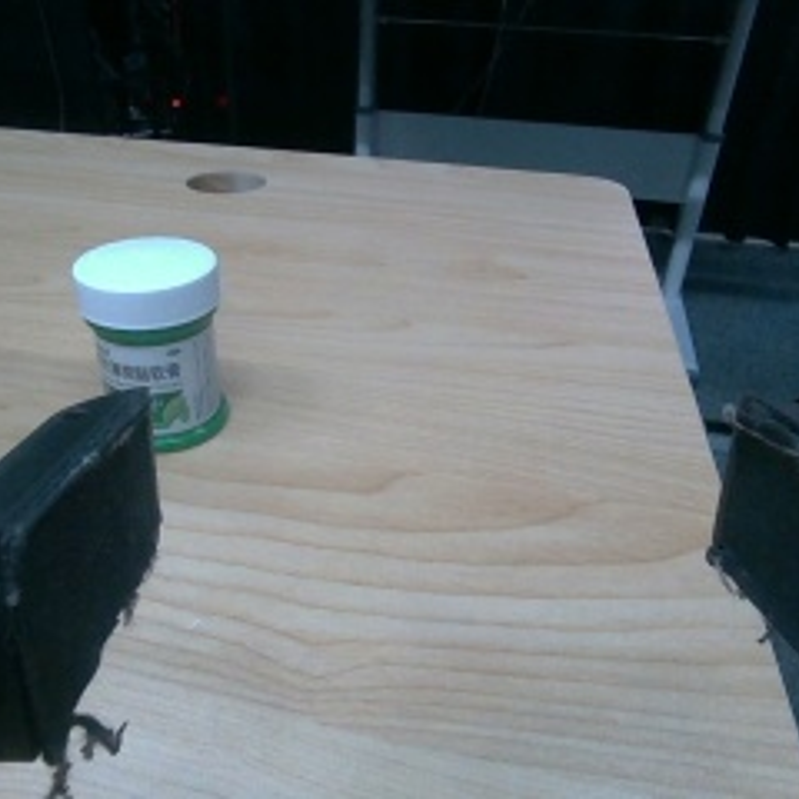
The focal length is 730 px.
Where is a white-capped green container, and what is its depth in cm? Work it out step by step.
Position in the image: (148, 277)
Opposite edges: (99, 348), (212, 340)
Size in the image = sqrt((212 - 99)^2 + (348 - 340)^2) = 113 px
Real size ≈ 3.1 cm
Depth = focal length * real size / size in the image = 730 * 3.1 / 113 = 20.0 cm
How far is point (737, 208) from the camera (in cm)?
208.2
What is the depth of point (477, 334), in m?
0.291
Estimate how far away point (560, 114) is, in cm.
191.1
